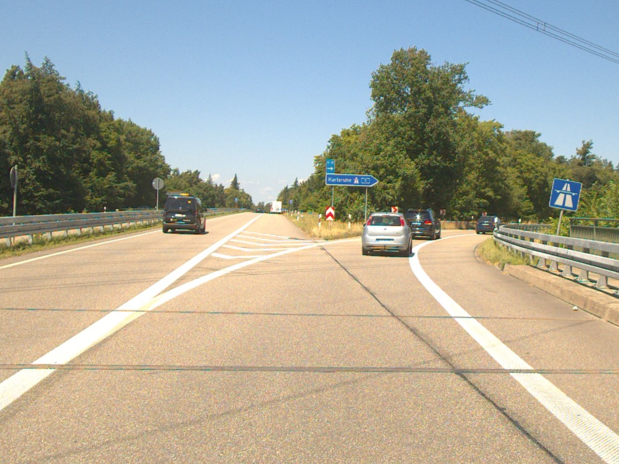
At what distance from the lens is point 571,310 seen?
12.4 metres

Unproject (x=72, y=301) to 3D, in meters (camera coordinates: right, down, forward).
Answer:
(-3.73, 1.04, 12.32)

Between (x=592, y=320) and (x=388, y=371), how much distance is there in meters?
5.04

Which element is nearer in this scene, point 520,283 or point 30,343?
point 30,343

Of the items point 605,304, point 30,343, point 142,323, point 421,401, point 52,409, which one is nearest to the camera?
point 52,409

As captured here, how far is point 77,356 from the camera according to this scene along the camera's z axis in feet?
26.0

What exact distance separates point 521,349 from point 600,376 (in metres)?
1.33

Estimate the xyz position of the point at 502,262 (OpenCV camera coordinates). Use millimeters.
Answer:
(5444, 808, 21519)

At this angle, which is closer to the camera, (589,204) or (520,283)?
(520,283)

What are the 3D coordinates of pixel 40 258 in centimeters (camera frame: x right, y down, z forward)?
(-690, 64, 2011)

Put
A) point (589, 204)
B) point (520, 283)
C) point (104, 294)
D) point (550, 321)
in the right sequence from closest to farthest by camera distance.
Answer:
point (550, 321), point (104, 294), point (520, 283), point (589, 204)

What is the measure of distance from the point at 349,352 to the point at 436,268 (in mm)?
12736

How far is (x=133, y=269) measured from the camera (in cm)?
1771

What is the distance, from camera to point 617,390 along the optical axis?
675 centimetres

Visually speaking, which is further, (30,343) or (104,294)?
(104,294)

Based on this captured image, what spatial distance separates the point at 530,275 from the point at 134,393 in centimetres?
1289

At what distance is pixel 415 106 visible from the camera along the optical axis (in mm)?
72978

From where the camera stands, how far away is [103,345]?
28.0ft

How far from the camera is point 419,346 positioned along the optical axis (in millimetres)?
8627

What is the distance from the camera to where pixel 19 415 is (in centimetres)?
564

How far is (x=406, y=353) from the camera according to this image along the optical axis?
8.22 meters

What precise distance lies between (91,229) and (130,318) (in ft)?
75.4

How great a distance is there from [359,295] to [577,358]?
5960 millimetres
